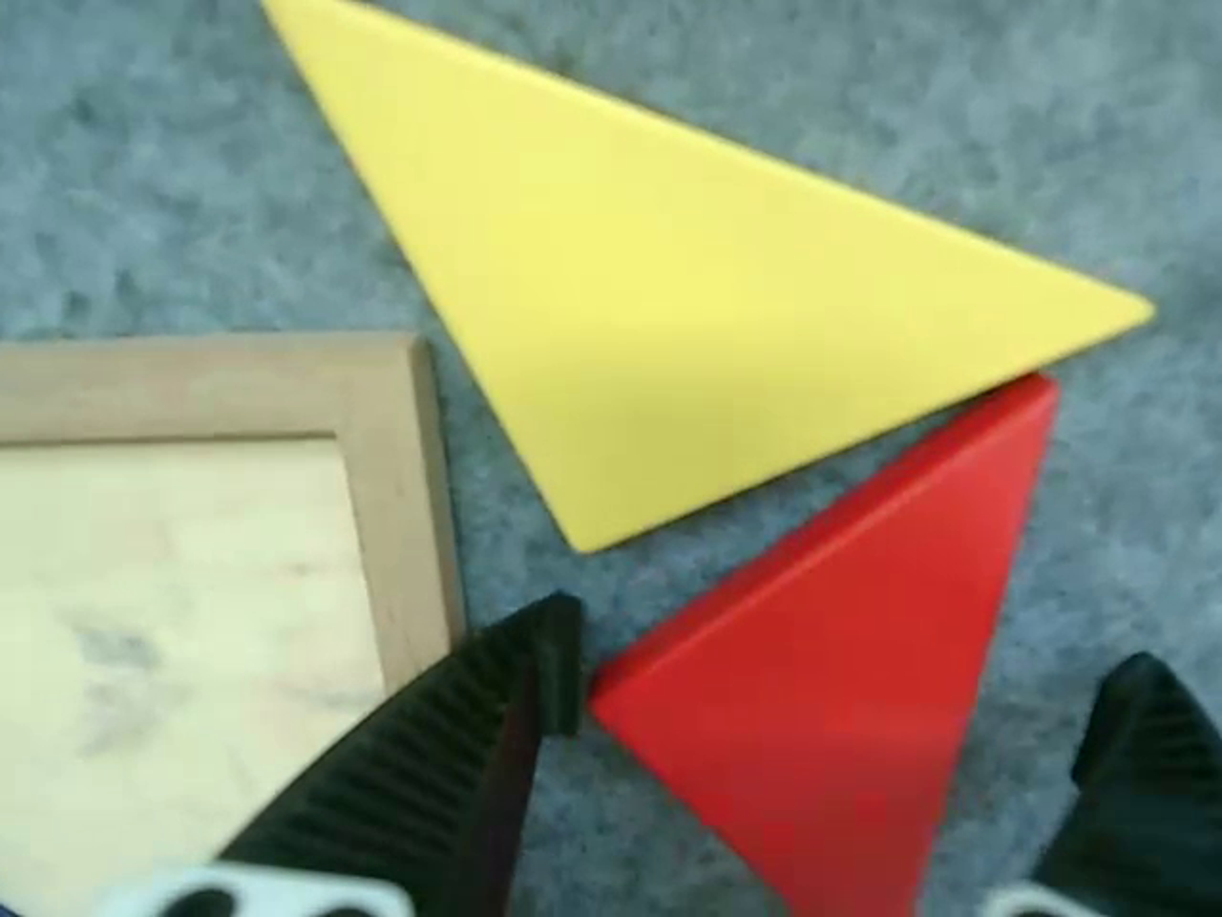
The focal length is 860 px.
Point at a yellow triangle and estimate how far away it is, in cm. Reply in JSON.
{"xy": [684, 316], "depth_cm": 9.3}
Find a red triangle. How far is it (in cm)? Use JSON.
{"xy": [799, 702], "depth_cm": 10.8}
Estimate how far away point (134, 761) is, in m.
0.126
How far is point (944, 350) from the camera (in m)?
0.093
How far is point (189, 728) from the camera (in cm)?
12.3
